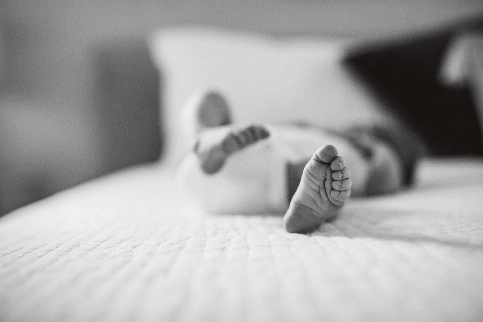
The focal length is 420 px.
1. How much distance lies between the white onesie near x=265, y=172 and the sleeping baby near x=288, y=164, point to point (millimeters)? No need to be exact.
24
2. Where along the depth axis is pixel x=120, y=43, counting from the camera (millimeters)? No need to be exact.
1026
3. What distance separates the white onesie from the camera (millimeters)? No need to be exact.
408
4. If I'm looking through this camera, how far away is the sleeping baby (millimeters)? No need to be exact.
398
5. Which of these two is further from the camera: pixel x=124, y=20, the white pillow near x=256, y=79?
pixel x=124, y=20
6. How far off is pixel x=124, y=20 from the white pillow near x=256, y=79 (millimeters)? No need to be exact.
421
